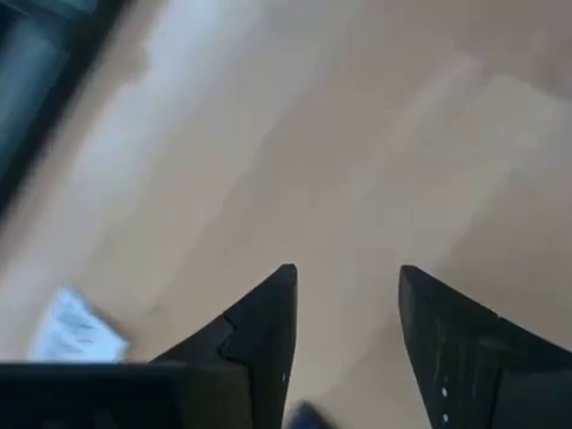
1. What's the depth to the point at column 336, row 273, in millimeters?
Approximately 156 millimeters
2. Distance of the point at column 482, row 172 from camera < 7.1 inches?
Yes
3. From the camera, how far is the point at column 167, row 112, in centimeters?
Approximately 22.3 centimeters
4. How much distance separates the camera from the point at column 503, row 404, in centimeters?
Approximately 5.4 centimeters
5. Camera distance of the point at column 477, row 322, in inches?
Approximately 2.6 inches
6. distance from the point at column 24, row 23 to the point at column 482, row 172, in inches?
Approximately 10.8 inches
